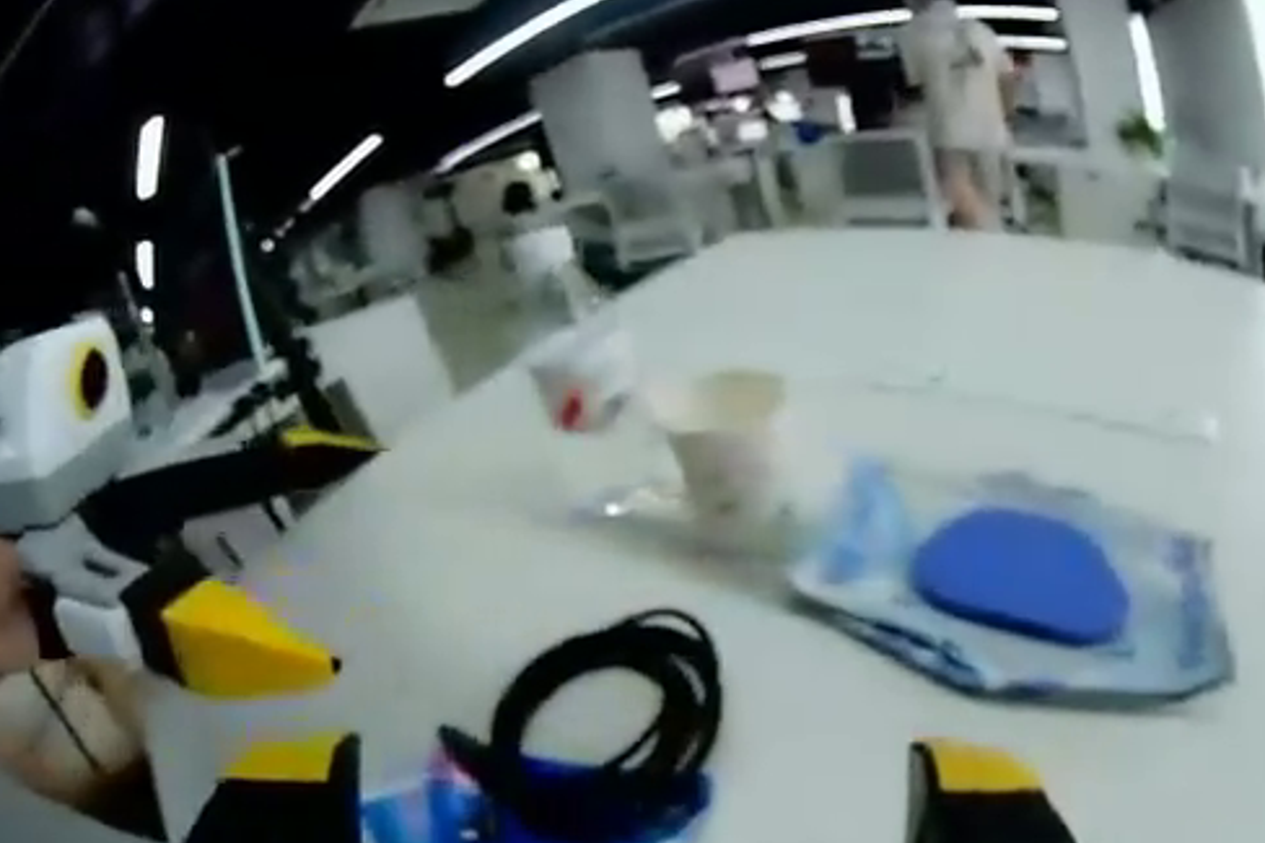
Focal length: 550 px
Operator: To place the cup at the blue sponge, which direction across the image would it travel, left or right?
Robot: Right
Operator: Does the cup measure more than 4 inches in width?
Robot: No
